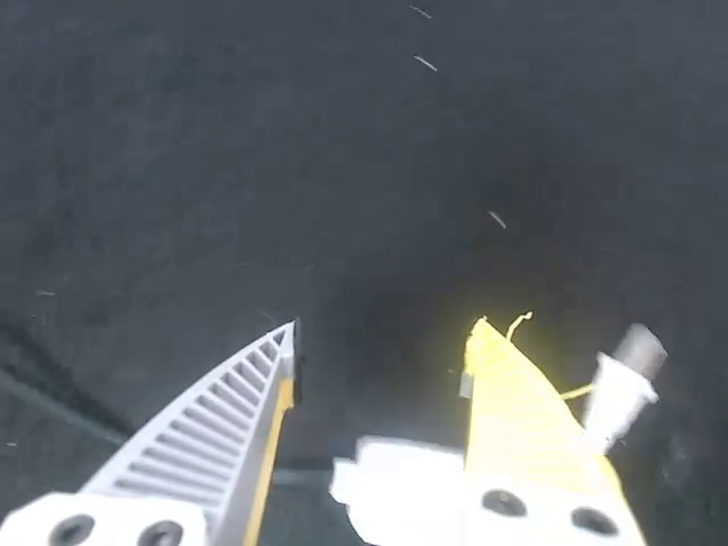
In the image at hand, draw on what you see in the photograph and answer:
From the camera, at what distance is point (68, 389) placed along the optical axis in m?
0.166

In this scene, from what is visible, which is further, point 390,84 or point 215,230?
point 390,84

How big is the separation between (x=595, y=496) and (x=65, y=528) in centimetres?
7.4

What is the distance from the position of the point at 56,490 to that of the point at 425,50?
0.677ft

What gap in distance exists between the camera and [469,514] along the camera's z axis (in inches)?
2.81

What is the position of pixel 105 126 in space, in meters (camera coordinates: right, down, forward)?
(-0.087, -0.049, 0.184)

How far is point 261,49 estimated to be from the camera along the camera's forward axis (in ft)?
0.658

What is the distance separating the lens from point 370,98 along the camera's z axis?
20.5 centimetres

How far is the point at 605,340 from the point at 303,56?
0.536 feet

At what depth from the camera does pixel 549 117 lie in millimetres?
218

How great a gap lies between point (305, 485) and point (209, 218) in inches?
3.85

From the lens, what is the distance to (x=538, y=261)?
0.206m

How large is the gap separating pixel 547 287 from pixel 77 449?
17.6 centimetres

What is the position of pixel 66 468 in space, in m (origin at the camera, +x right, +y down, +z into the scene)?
(-0.089, 0.063, 0.162)

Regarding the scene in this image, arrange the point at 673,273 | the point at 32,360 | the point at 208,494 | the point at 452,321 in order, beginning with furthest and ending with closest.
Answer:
the point at 673,273 > the point at 452,321 > the point at 32,360 > the point at 208,494

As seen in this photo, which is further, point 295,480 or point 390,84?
point 390,84

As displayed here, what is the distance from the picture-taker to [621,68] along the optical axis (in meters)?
0.229

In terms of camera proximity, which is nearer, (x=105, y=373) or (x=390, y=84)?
(x=105, y=373)

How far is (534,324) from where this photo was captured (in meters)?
0.201

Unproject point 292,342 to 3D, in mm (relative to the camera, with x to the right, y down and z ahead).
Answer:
(-13, 17, 118)

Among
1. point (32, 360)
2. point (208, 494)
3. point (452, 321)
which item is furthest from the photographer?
point (452, 321)

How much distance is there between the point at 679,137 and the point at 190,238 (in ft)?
0.696

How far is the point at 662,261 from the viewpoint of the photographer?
217 mm
